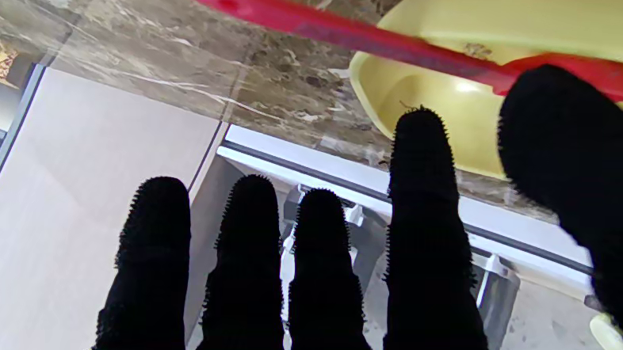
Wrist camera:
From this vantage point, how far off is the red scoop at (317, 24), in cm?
8.3
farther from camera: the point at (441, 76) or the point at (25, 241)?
point at (25, 241)
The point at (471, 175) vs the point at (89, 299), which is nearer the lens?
point at (471, 175)
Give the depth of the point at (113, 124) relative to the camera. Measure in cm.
51.5
